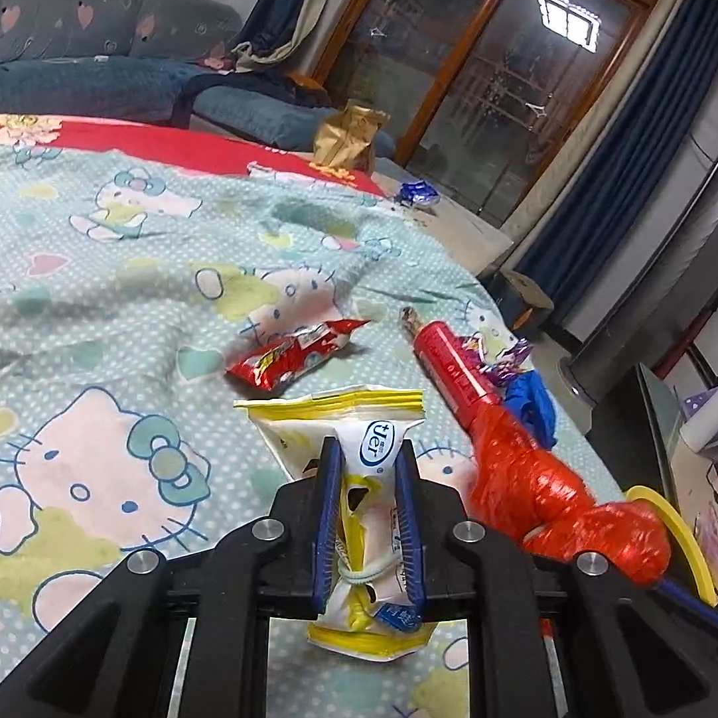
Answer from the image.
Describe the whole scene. A two-jawed gripper holds a packet above a table or similar surface covered with patterned cloth. Other shiny packets and a red plastic bundle lie nearby. Behind are a blue sofa, dark blue curtains and wood-framed glass doors.
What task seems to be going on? Picking up packets and wrappers
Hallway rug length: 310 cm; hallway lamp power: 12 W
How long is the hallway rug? 310 cm
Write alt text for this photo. A black gripper holds a white and yellow packet over a cartoon cat-print cloth.
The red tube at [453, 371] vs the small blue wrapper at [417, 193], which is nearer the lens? red tube
